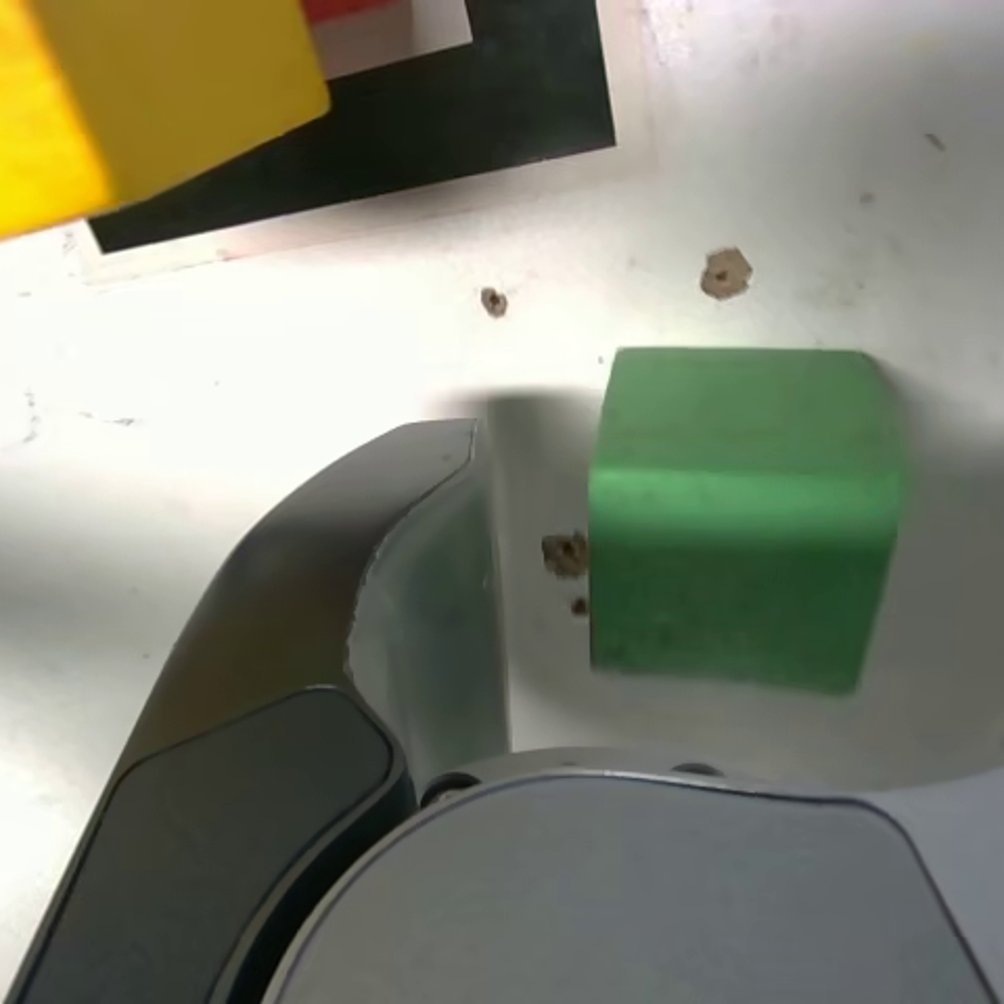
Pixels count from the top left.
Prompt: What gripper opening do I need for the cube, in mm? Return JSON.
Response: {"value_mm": 39}

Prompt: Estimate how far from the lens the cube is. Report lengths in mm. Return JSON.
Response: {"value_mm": 107}

